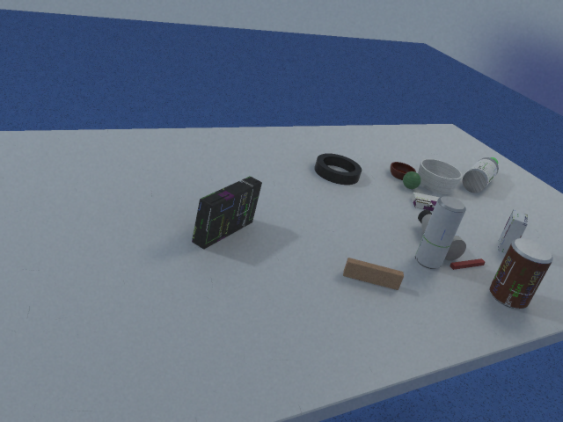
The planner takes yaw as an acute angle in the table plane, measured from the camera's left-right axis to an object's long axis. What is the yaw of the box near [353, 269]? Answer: Approximately 7°.
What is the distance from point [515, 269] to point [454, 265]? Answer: Approximately 13 centimeters.
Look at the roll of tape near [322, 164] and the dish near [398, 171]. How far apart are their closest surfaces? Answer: Approximately 9 centimeters.
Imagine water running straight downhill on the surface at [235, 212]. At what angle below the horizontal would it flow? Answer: Approximately 90°.
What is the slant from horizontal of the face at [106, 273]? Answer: Approximately 0°.
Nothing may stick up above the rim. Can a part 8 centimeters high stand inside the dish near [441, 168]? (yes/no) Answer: No.
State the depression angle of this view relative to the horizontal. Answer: Approximately 29°.
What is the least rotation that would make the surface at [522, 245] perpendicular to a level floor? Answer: Approximately 89°.
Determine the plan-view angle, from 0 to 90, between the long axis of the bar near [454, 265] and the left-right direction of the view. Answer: Approximately 27°.
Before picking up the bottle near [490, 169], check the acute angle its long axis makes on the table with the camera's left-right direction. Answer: Approximately 58°.
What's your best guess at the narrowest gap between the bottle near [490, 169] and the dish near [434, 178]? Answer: Approximately 2 centimeters.
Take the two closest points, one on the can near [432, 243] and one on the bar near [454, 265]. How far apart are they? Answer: Approximately 2 centimeters.
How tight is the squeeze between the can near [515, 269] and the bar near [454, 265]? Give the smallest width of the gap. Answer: Approximately 6 centimeters.
